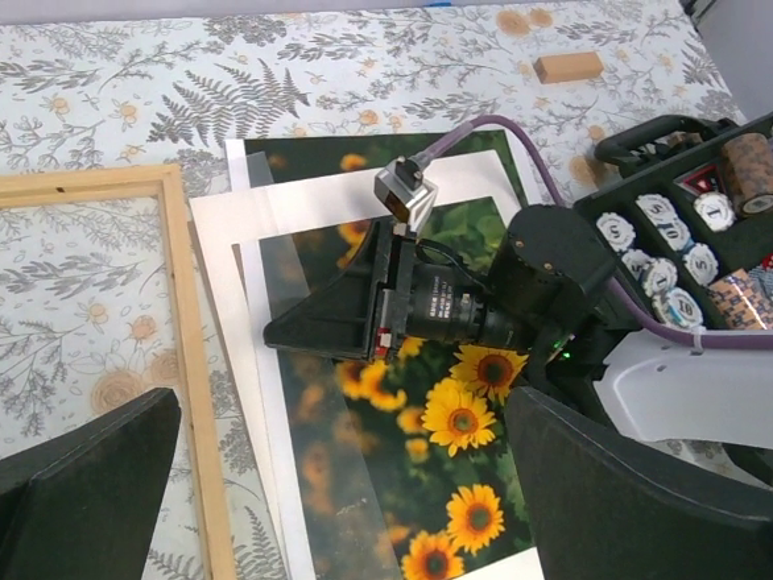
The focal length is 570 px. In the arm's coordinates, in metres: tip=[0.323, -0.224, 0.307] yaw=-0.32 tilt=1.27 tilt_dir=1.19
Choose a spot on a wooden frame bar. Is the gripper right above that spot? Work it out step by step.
Wooden frame bar: pixel (3, 191)
Where the gripper would land: (269, 495)
Offset right in the image ≈ -0.225 m
Offset up in the image ≈ 0.226 m
Image right, in the arm's axes = (cos(yaw), sin(yaw)) = (cos(-0.32), sin(-0.32)) = (0.949, -0.315)
Image up, in the arm's axes = (-sin(yaw), cos(yaw)) = (0.315, 0.949)
Move = offset right · image right + offset up · image up = -0.225 · (0.949, -0.315) + 0.226 · (0.315, 0.949) = (-0.142, 0.285) m
New position = tip + move = (0.323, -0.224) + (-0.142, 0.285) = (0.181, 0.061) m
Length of the move = √((-0.142)² + 0.285²) = 0.318 m
Lined up (within 0.02 m)? 0.318 ≥ 0.02, so no
